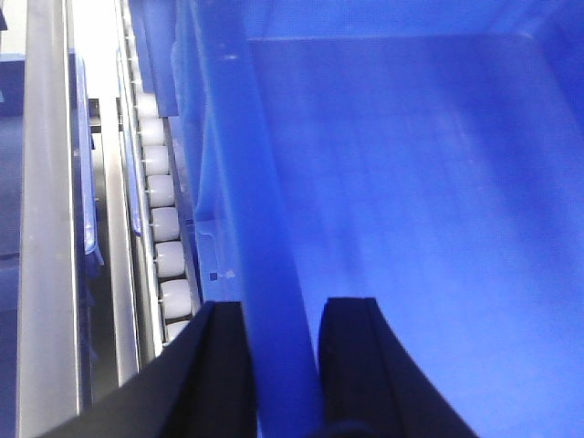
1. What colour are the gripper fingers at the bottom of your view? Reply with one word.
Black
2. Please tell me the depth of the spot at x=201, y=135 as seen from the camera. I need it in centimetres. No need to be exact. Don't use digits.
Twenty-seven centimetres
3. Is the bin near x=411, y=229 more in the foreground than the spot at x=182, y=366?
No
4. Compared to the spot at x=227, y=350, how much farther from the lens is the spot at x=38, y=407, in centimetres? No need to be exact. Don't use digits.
Twenty centimetres
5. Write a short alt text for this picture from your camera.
A dark gripper at the rim of a blue plastic container beside a metal track of small rollers.
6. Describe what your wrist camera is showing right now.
The view looks down into a smooth, empty-looking blue container that fills most of the right side. To its left is a metal track lined with a row of small pale rollers, with more blue plastic beyond it. Dark gripper fingers reach in from the bottom edge, close to the container's rim.
